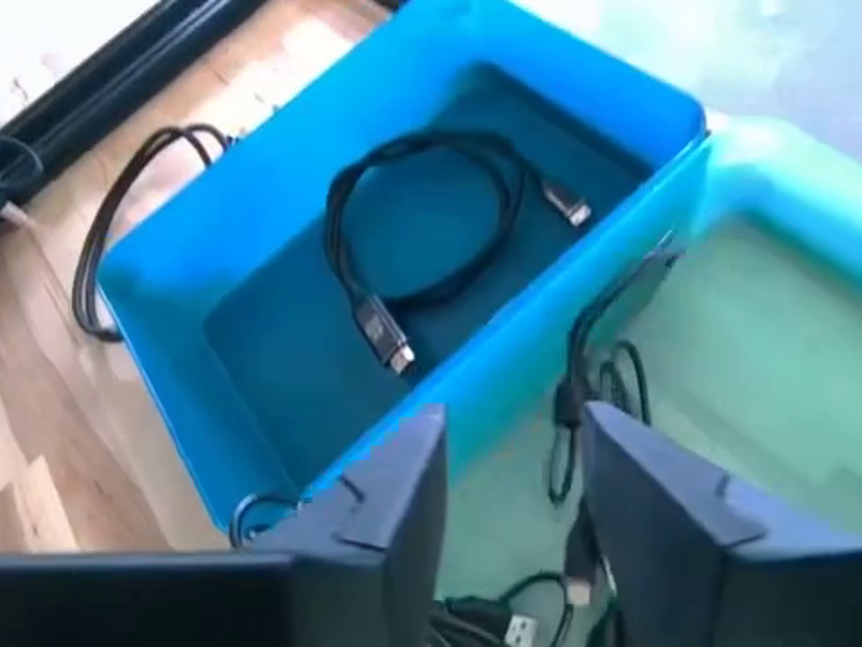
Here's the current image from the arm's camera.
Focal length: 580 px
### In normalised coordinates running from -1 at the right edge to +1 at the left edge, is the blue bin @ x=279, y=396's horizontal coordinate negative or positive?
positive

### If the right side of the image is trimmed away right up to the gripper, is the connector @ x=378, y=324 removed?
no

